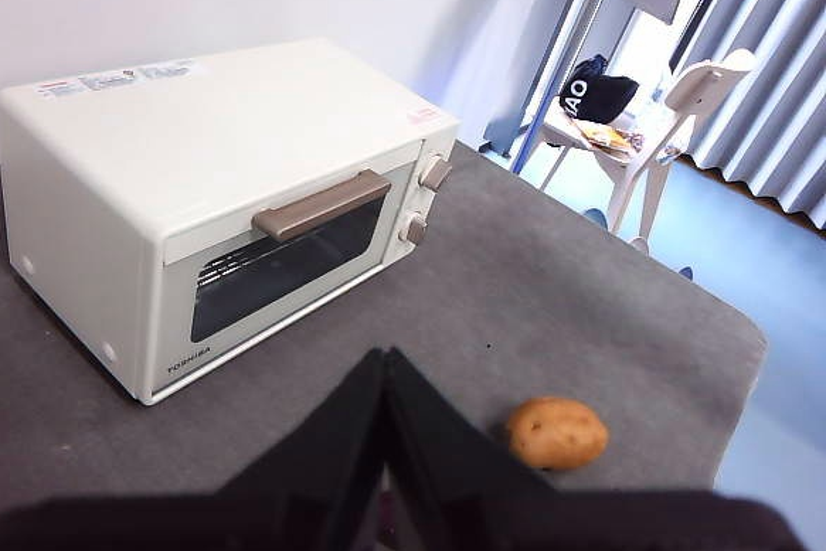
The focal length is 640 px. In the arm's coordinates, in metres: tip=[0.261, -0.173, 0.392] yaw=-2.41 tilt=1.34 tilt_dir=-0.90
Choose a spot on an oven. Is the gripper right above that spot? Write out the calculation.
Oven: at (225, 203)
Where the gripper would land: below the image
Gap right in the image ≈ -0.077 m
Gap up in the image ≈ 0.296 m
Image right, in the arm's axes = (cos(yaw), sin(yaw)) = (cos(-2.41), sin(-2.41)) = (-0.744, -0.668)
Image up, in the arm's axes = (-sin(yaw), cos(yaw)) = (0.668, -0.744)
Move = gap right × image right + gap up × image up = -0.077 × (-0.744, -0.668) + 0.296 × (0.668, -0.744) = (0.255, -0.169) m
New position = tip + move = (0.261, -0.173) + (0.255, -0.169) = (0.516, -0.342) m
Distance to move = √(0.255² + (-0.169)²) = 0.306 m
Lined up (within 0.02 m)? 0.306 ≥ 0.02, so no
